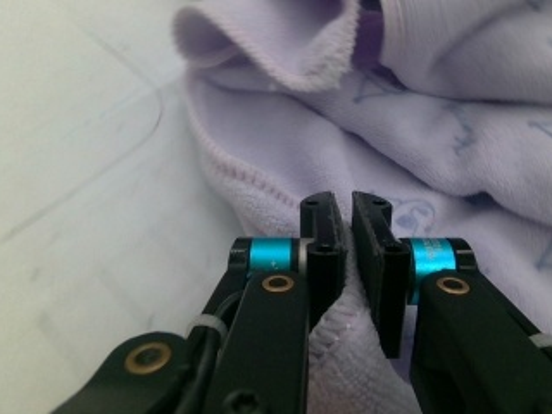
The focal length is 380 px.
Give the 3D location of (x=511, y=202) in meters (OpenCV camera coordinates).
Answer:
(0.067, -0.001, 0.102)

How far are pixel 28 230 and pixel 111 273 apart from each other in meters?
0.03

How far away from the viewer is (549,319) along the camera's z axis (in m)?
0.09

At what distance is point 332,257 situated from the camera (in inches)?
3.12

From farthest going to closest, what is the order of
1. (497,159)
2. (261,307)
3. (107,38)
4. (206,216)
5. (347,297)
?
(107,38) > (206,216) > (497,159) > (347,297) > (261,307)

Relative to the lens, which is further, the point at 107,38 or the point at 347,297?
the point at 107,38

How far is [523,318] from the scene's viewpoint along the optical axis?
0.07 meters

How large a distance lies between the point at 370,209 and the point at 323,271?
0.02 m

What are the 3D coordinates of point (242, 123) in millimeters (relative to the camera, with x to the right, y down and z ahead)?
(-11, -29, 132)

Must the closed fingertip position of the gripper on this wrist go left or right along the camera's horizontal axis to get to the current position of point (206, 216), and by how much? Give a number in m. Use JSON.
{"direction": "left", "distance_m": 0.042}

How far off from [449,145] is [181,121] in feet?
0.34

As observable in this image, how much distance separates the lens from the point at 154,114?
0.16 meters

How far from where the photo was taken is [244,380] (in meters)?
0.05

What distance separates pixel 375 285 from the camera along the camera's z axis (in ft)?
0.26

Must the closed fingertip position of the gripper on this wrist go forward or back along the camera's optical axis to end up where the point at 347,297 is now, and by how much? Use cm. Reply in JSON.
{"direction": "back", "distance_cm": 2.7}

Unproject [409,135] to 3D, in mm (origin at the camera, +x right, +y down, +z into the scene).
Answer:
(44, -24, 121)

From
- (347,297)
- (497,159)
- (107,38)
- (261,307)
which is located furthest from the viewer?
(107,38)

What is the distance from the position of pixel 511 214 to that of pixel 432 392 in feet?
0.23

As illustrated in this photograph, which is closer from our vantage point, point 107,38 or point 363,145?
point 363,145

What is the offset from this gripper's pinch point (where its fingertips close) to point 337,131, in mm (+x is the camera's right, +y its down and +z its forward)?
(3, -34, 20)

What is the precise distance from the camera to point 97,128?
0.504 ft

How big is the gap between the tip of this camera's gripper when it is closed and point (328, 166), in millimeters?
21

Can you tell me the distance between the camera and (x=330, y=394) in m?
0.08

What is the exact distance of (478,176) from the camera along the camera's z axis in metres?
0.10

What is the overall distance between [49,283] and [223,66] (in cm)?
9.1

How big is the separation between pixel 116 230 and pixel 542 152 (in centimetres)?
13.4

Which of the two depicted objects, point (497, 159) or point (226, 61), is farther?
point (226, 61)
